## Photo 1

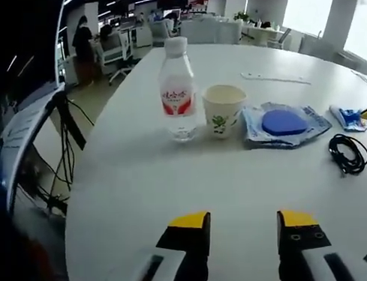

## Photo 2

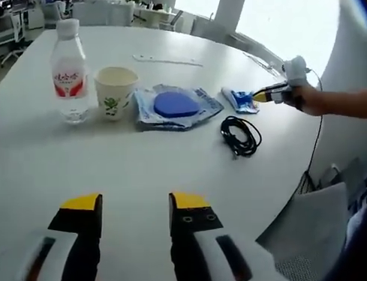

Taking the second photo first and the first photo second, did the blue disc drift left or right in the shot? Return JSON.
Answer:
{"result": "right"}
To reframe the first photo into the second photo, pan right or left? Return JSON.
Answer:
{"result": "right"}
